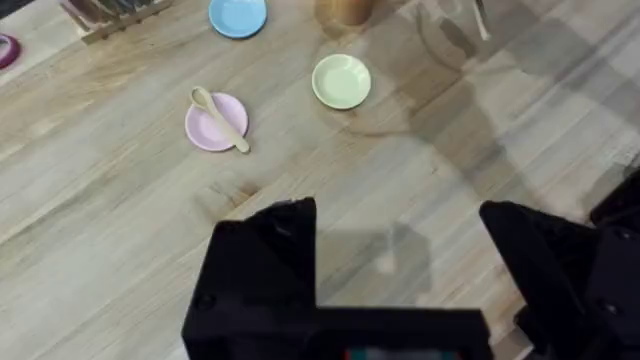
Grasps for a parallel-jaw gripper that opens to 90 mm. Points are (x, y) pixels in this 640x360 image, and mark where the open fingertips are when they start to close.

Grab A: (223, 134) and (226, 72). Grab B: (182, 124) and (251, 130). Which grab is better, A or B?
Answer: B

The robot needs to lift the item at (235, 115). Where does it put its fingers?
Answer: [[186, 139], [247, 107]]

